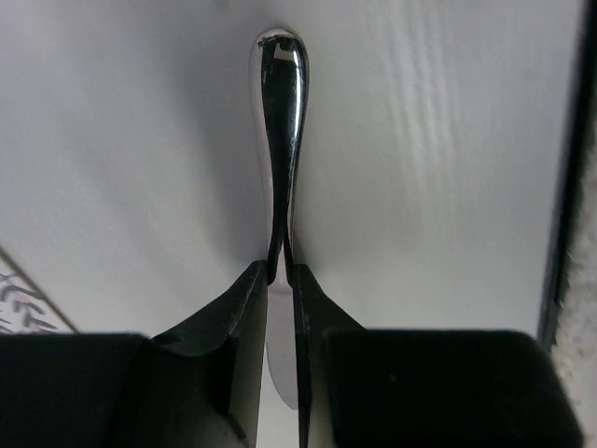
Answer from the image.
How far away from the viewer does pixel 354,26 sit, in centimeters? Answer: Approximately 9.8 cm.
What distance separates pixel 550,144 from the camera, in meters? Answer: Approximately 0.116 m.
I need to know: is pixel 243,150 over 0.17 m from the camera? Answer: No.
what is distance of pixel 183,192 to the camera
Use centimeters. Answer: Approximately 12.7 cm.
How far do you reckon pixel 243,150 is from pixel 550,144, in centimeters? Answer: Approximately 9.9 cm.
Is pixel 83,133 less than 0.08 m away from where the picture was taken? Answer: No.
